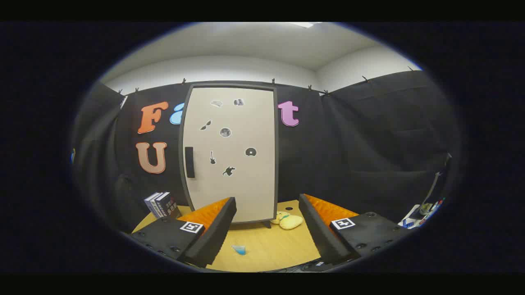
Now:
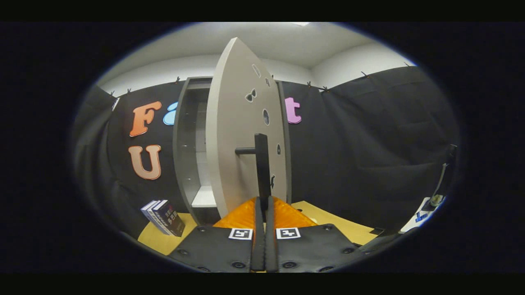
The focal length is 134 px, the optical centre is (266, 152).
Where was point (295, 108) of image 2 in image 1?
[293, 111]
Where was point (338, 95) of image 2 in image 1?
[337, 99]
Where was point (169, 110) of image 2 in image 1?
[175, 110]
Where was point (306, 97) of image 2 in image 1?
[305, 101]
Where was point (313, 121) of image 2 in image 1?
[311, 124]
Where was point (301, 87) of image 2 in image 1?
[301, 90]
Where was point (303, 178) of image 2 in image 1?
[296, 177]
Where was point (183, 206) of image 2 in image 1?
[184, 198]
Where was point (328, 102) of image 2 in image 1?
[327, 106]
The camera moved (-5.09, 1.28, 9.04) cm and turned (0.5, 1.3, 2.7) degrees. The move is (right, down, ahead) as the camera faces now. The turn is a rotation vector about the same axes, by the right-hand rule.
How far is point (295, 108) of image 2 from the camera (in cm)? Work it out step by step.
Match in image 1: (293, 111)
Lens distortion: too large to triangulate
Depth by eye: about 112.9 cm
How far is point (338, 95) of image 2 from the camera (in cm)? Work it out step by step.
Match in image 1: (337, 99)
Lens distortion: too large to triangulate
Depth by eye: about 122.1 cm
